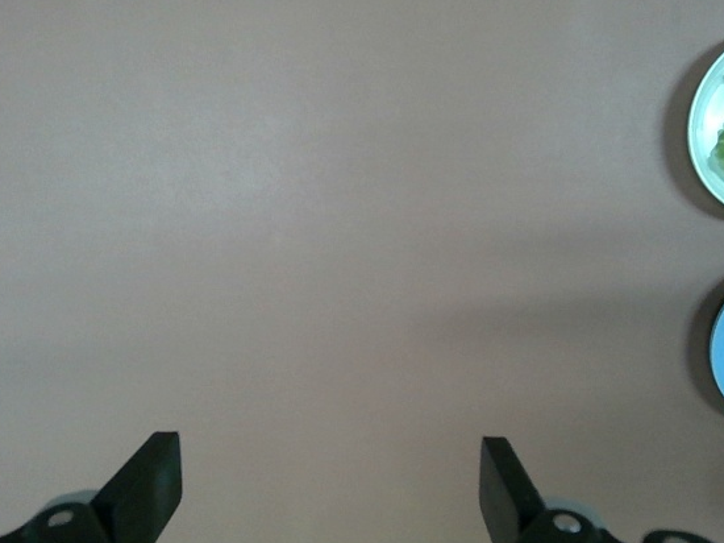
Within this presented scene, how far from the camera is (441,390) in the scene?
59.5 centimetres

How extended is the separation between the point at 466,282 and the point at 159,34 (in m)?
0.431

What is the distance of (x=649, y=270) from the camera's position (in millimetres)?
564

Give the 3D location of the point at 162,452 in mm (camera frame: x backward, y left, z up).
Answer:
(-139, 54, -49)

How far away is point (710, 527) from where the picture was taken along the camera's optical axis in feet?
1.985

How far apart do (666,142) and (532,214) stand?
16.1cm

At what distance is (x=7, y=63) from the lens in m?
0.556

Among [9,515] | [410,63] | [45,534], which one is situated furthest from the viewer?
[9,515]

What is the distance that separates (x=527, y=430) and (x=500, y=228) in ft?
0.787

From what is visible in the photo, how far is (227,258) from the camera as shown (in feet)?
1.904

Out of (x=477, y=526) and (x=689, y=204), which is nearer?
(x=689, y=204)

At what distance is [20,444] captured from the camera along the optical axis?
2.048 feet

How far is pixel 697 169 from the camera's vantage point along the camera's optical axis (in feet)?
1.739

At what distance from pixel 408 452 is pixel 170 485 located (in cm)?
50.0

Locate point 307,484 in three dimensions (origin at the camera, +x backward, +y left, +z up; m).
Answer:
(-0.618, 0.066, -0.257)

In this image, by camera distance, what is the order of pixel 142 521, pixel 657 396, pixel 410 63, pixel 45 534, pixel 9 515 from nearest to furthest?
pixel 45 534
pixel 142 521
pixel 410 63
pixel 657 396
pixel 9 515

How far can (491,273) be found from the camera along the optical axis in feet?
1.875

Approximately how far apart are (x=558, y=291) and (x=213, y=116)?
429 mm

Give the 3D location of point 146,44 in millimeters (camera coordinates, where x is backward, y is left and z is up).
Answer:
(-548, 234, 246)

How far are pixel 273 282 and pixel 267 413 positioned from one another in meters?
0.158

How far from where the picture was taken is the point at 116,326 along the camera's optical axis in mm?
598

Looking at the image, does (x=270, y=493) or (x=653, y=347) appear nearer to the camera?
(x=653, y=347)

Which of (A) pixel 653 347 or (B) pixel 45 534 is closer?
(B) pixel 45 534
